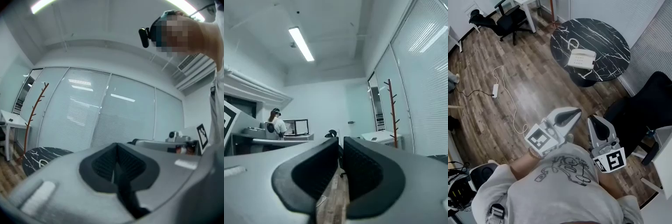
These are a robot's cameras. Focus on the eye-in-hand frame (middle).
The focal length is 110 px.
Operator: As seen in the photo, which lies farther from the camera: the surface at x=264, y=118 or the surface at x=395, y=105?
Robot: surface at x=264, y=118
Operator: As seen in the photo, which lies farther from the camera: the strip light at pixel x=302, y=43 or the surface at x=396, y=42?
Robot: strip light at pixel x=302, y=43
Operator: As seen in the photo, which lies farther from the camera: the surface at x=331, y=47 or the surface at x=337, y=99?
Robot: surface at x=337, y=99
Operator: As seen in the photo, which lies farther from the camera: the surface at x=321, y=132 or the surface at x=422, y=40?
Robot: surface at x=321, y=132
